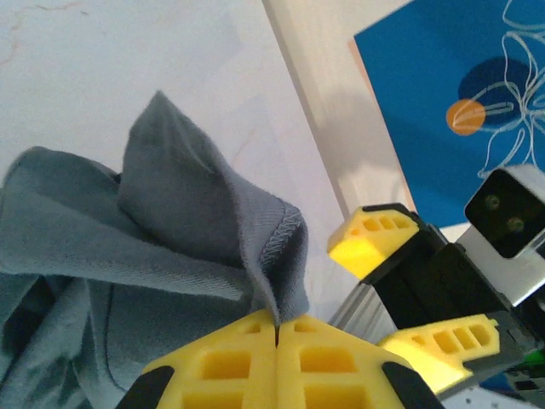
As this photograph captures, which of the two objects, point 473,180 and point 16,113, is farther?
point 473,180

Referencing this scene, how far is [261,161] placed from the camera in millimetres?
516

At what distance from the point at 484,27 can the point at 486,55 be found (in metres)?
0.044

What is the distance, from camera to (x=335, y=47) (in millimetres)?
675

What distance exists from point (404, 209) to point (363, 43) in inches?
20.74

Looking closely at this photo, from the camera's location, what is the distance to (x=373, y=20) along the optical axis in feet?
2.062

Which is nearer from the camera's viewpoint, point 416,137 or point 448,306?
point 448,306

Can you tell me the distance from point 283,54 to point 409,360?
666 mm

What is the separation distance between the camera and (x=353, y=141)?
70.3 cm

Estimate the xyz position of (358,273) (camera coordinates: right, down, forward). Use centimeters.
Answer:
(6.1, 4.9, 23.6)

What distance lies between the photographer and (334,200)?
675mm

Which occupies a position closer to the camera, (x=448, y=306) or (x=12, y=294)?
(x=12, y=294)

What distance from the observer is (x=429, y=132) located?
62.3cm

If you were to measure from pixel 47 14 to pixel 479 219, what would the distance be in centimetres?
40.4

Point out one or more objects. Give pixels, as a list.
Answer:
- t-shirt (197, 214)

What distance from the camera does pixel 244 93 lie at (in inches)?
20.94

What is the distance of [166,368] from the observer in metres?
0.063

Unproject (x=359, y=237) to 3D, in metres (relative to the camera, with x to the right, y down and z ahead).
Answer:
(0.053, 0.020, 0.203)
